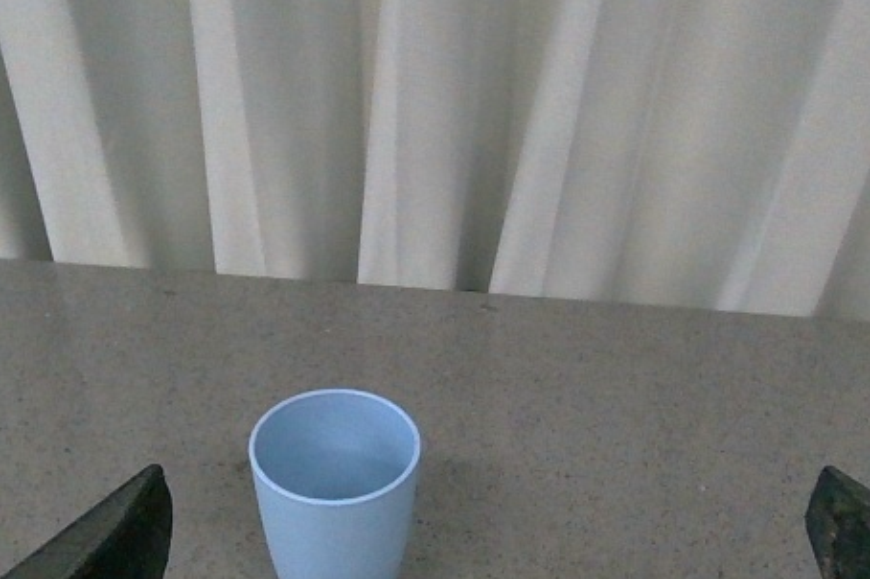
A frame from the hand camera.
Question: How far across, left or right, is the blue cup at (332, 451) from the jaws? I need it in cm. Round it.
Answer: Left: 5 cm.

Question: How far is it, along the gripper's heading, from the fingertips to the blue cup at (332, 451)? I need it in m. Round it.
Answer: 0.24 m.

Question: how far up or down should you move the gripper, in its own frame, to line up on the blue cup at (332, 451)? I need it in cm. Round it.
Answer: Down: 18 cm.

